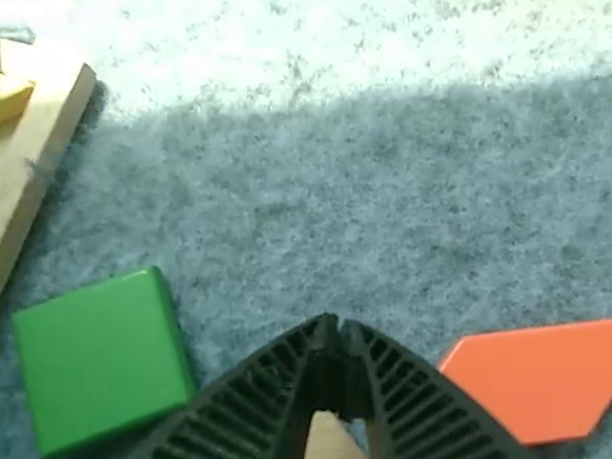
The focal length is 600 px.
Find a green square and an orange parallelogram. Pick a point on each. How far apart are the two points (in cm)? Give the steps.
Green square: pixel (100, 359), depth ≈ 13.8 cm
Orange parallelogram: pixel (550, 372), depth ≈ 13.7 cm
Gap across the image ≈ 10.2 cm
Depth gap = 13.8 − 13.7 = 0.1 cm
Total distance = √(gap across the image² + depth gap²) = √(10.2² + 0.1²) = 10.2 cm
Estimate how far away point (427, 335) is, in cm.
14.8
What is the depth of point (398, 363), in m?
0.11
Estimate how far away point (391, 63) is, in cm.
16.9
